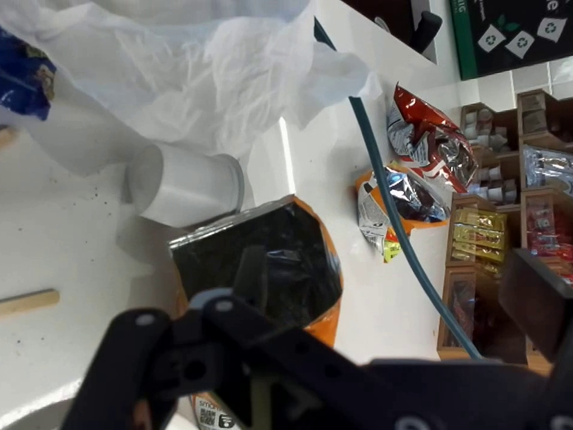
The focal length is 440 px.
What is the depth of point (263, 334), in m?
0.098
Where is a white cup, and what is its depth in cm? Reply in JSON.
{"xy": [186, 185], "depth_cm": 21.3}
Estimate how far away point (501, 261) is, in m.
0.788
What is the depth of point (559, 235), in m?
0.764
